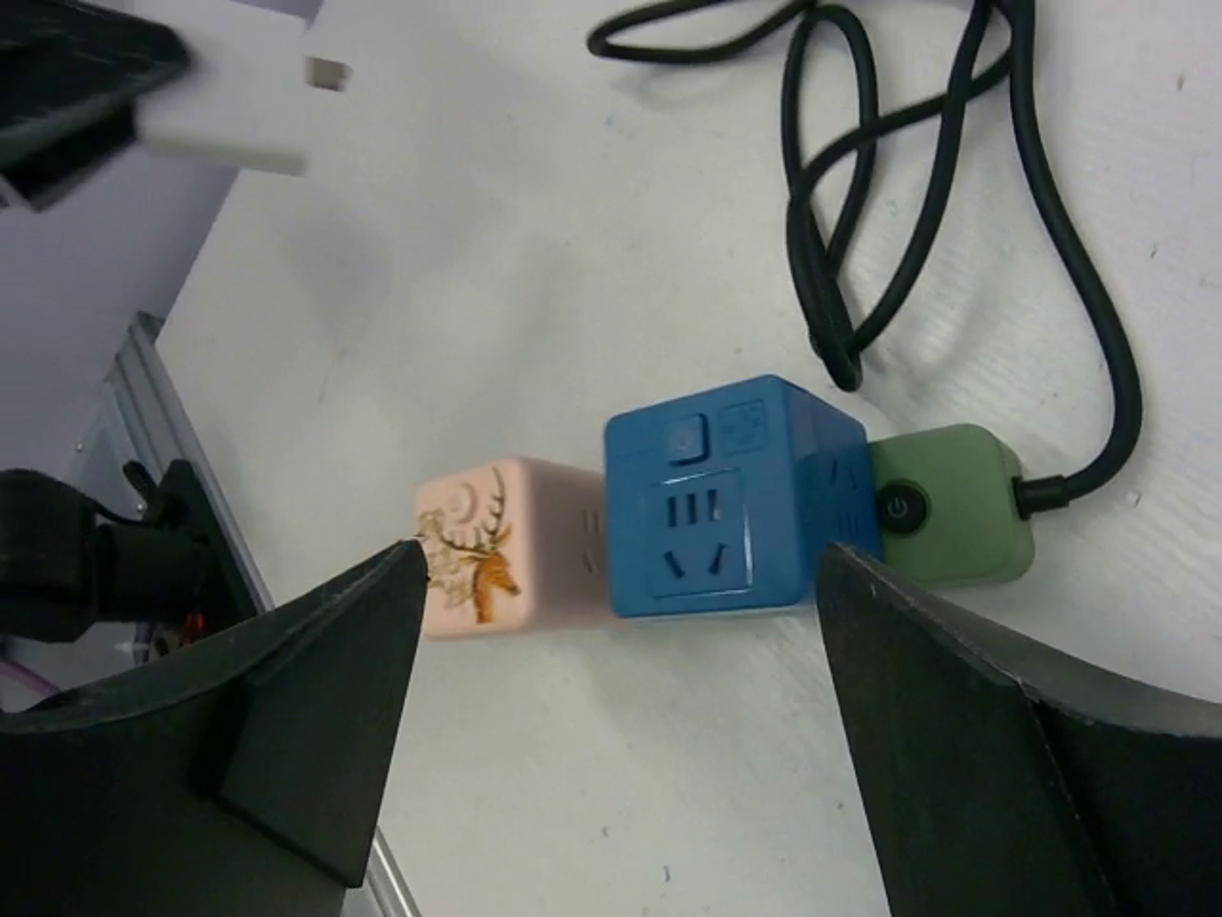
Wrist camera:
Question: In photo terms, if a rope tied to the white plug is pulled leftwards, does the white plug move toward the centre or away from the centre?
a: toward the centre
b: away from the centre
Answer: b

Question: In a horizontally flipped copy of this photo, is the green socket strip to the left or right of the blue cube socket?
a: right
b: left
Answer: b

Question: To correct an aim that landed on the green socket strip when the blue cube socket was the target, which way in the image should it move, left or right?
a: left
b: right
Answer: a

Question: If the image is read out row by row starting from the top, is the white plug reached after the green socket strip?
a: yes
b: no
Answer: b

Question: Would the test x > width / 2 evaluate to true for the white plug?
a: no
b: yes
Answer: a

